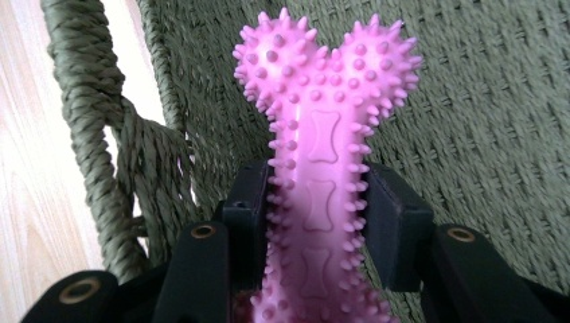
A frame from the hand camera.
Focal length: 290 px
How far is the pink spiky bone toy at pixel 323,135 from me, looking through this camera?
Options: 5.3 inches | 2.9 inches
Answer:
2.9 inches
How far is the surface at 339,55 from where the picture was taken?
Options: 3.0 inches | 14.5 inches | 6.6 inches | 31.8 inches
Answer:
3.0 inches
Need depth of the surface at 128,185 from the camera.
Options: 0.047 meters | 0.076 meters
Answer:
0.076 meters
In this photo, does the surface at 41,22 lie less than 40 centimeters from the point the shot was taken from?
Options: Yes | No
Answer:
Yes
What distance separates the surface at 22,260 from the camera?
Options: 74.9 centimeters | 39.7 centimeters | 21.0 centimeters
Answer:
21.0 centimeters
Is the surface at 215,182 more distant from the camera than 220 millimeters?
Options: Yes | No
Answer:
No
